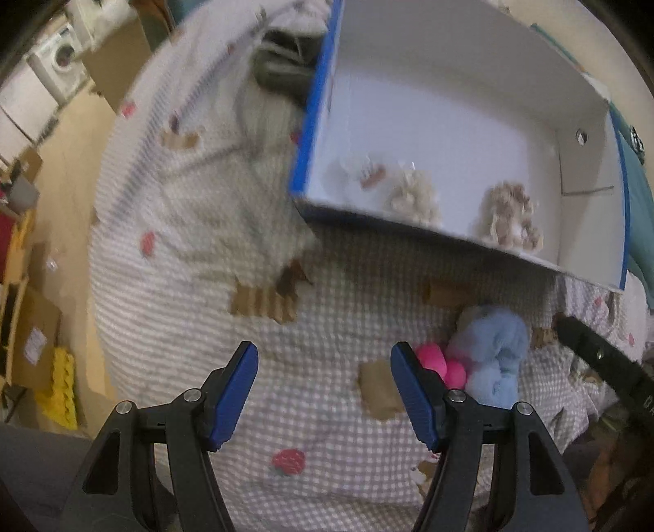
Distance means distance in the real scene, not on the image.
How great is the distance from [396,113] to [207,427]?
0.274 metres

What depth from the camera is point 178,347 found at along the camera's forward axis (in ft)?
0.557

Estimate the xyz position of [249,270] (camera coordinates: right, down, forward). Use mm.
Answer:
(-57, -6, 187)

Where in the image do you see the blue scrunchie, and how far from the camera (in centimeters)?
(491,356), 15.8 centimeters

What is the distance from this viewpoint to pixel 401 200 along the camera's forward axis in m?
0.199

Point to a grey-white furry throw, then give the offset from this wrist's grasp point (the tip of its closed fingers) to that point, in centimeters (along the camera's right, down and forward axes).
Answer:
[262,119], offset (-6.6, -20.5, 9.4)

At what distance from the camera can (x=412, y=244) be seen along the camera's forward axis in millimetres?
208

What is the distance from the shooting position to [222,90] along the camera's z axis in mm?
222

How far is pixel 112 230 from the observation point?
180 mm

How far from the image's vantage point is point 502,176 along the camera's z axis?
21.1cm

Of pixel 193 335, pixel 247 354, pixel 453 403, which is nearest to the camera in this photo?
pixel 453 403

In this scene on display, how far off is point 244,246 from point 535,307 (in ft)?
1.024

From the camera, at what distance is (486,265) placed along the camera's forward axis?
0.706 feet

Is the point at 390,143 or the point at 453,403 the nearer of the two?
the point at 453,403

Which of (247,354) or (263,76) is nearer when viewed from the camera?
(247,354)

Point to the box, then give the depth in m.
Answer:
[315,123], 0.100 m

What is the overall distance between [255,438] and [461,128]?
1.094ft

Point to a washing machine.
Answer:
(57, 61)

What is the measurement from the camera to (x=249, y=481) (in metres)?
0.129

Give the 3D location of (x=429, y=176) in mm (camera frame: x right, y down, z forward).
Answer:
(100, -97, 211)

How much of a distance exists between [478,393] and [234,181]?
0.877 ft
